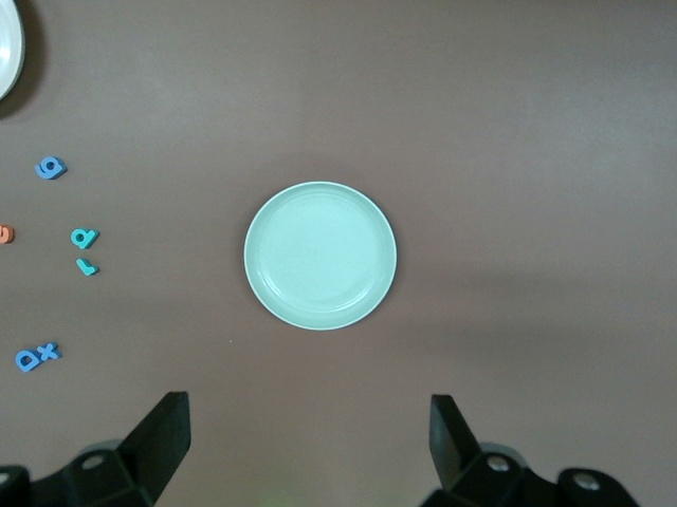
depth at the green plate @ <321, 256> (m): 0.55
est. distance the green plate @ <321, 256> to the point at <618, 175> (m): 0.41
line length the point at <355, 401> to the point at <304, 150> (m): 0.37
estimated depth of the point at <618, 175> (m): 0.53
